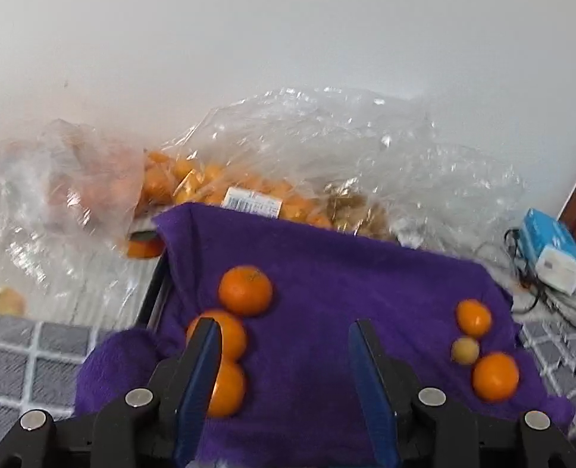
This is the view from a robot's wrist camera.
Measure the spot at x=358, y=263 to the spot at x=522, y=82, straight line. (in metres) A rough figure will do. 0.39 metres
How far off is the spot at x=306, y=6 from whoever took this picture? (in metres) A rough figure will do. 0.35 metres
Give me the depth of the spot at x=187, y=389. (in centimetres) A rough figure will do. 8 centimetres
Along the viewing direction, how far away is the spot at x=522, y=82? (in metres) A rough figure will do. 0.43 metres
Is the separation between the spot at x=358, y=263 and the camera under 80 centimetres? yes
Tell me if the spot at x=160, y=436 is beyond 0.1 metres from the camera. no
